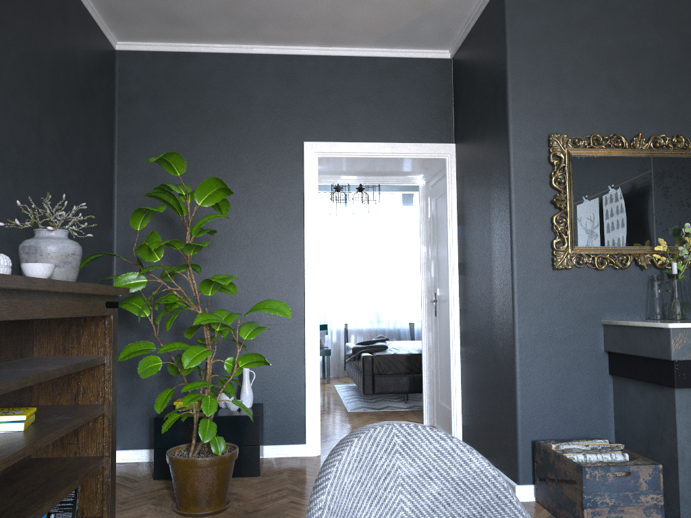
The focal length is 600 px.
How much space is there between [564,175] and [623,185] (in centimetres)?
36

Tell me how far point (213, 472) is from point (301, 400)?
4.30ft

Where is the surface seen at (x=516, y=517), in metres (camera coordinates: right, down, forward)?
(0.35, 0.51, 1.23)

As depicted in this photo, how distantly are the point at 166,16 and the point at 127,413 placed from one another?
2.73 metres

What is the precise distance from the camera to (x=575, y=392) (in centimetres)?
333

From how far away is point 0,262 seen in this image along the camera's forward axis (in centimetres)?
211

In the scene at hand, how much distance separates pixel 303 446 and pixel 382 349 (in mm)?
2301

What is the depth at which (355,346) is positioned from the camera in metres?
6.50

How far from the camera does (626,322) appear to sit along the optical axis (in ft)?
10.2

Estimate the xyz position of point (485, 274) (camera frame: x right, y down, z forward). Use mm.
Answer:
(893, 36, 3815)

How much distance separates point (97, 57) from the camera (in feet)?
13.0

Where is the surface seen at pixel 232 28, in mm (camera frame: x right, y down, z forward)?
(-785, -1667, 4157)

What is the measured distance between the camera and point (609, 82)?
3.46 metres

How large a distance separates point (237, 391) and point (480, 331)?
1759 millimetres

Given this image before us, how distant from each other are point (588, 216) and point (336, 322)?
581 cm

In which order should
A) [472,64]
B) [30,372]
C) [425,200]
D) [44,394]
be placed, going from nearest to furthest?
[30,372] < [44,394] < [472,64] < [425,200]

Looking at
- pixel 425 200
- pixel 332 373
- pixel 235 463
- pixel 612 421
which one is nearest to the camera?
pixel 612 421

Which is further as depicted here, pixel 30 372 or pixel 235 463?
pixel 235 463

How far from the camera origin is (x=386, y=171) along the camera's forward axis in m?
5.21

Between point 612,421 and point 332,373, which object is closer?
point 612,421

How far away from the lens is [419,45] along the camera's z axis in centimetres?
446

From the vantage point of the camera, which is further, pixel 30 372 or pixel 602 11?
pixel 602 11

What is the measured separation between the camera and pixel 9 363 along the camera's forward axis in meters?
2.50
